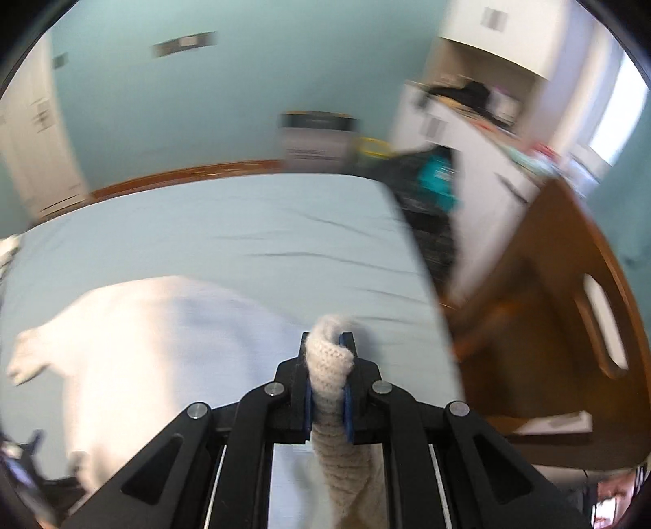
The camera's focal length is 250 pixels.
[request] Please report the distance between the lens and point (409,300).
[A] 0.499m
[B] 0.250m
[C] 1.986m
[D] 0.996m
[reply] A
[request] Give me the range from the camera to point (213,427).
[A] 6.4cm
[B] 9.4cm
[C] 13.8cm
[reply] A
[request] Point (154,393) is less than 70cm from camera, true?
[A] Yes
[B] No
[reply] A
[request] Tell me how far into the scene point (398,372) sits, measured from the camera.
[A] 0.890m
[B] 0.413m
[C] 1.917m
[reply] B
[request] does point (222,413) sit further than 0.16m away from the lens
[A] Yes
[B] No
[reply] B
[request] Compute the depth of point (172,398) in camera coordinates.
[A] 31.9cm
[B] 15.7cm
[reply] A
